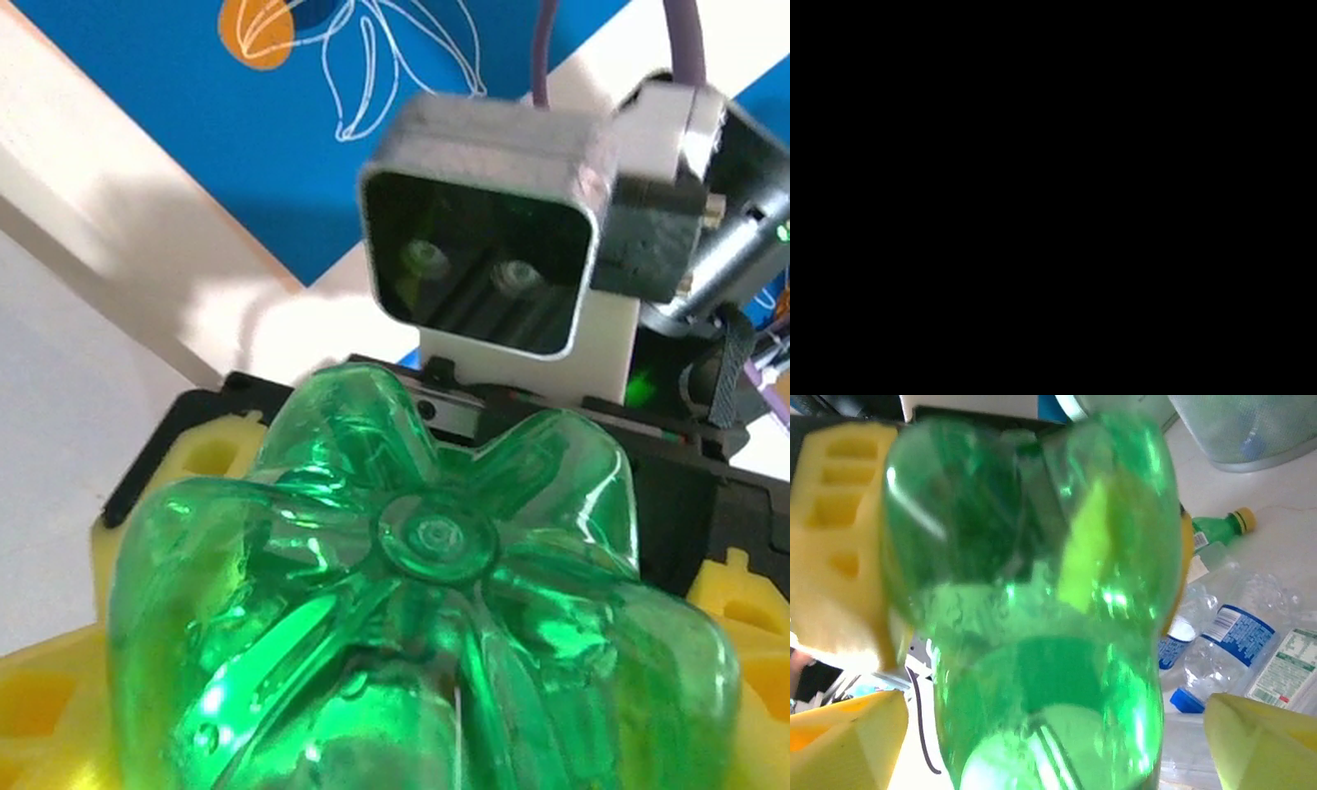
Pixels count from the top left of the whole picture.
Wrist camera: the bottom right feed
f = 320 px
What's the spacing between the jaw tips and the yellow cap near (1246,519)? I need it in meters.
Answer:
Roughly 0.403m.
